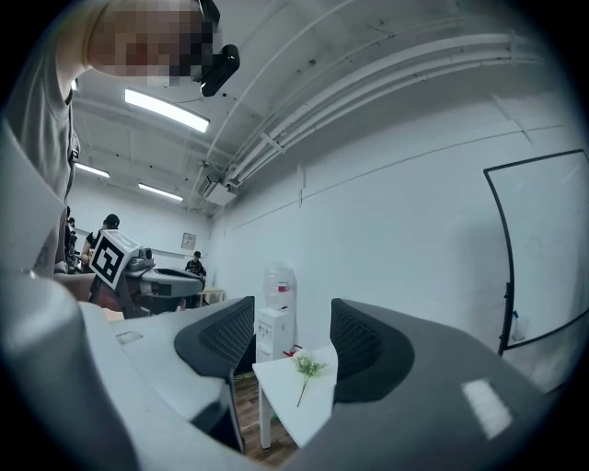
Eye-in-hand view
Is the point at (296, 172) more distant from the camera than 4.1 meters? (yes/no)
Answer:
no
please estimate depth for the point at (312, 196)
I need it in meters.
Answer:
Looks like 1.502 meters.
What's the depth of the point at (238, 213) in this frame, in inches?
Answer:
It's about 112.6 inches away.
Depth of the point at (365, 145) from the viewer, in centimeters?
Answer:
Roughly 115.6 centimeters.
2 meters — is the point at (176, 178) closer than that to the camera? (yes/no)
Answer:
no
